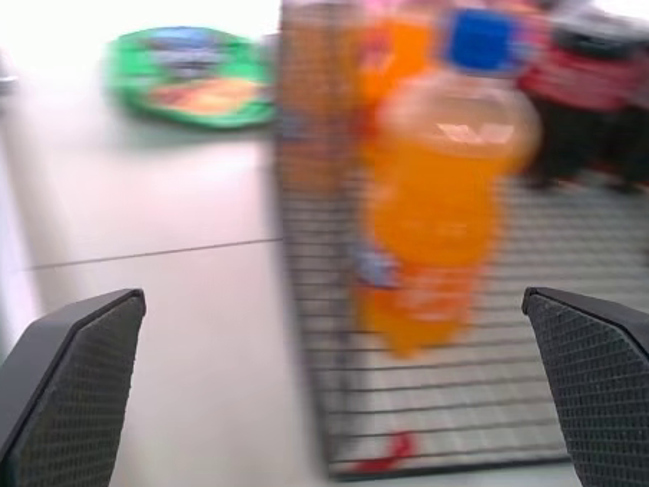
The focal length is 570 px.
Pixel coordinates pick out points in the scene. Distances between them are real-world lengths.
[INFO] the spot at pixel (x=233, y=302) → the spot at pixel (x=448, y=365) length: 11.8 cm
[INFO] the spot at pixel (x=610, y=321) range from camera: 8.3 cm
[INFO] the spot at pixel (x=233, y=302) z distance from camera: 31.2 cm
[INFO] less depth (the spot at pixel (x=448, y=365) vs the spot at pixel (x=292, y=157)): the spot at pixel (x=448, y=365)
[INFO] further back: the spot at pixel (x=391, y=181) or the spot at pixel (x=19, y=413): the spot at pixel (x=391, y=181)
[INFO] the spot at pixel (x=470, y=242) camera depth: 24.8 cm
